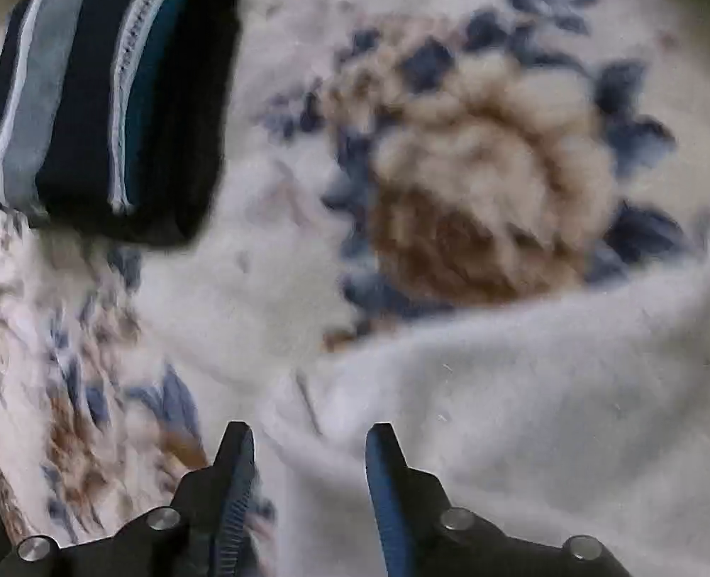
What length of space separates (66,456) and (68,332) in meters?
0.135

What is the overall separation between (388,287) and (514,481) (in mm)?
96

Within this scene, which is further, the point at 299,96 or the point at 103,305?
the point at 103,305

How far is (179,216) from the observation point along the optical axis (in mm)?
255

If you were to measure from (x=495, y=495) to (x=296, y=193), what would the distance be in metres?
0.168

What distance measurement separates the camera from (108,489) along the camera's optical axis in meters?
0.307

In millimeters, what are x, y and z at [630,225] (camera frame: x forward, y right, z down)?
(135, 101, -25)

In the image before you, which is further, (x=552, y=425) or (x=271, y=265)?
(x=271, y=265)

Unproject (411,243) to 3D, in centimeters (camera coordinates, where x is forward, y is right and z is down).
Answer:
(18.4, 2.4, -1.9)

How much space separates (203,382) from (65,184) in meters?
0.190

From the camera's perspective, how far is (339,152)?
0.206m

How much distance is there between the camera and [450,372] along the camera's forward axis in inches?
6.56

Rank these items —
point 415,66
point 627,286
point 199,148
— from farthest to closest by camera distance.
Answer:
1. point 199,148
2. point 415,66
3. point 627,286

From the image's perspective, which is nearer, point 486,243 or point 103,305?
point 486,243

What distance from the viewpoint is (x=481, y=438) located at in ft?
0.505

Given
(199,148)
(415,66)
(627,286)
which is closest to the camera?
(627,286)

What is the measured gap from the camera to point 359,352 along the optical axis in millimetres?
190

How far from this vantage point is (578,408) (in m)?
0.137

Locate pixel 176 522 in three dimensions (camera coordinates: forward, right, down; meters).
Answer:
(0.072, -0.034, 0.046)

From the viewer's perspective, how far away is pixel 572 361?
139mm

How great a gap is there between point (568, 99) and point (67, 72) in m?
0.349

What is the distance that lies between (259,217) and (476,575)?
20.3cm

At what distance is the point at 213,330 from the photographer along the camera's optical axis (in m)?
0.243
